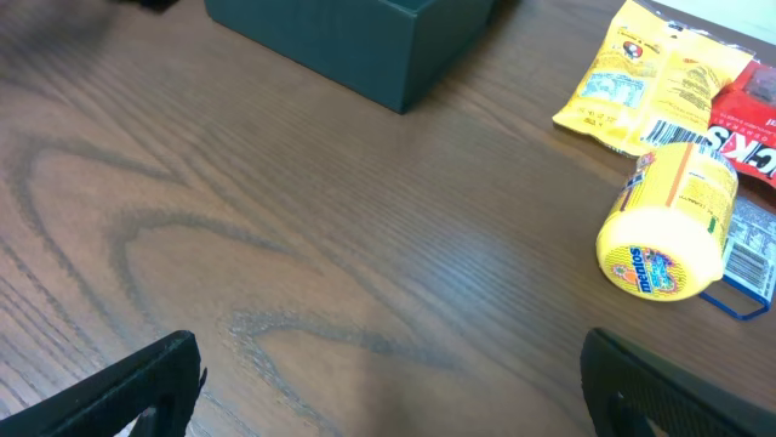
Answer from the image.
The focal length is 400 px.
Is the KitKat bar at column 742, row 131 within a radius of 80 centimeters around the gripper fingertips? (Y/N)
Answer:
Y.
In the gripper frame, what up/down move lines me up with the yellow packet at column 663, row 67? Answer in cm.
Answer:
Up: 5.0 centimeters.
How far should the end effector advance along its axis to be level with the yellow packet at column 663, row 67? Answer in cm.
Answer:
About 27.0 centimeters.
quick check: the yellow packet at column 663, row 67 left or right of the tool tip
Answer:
Right.
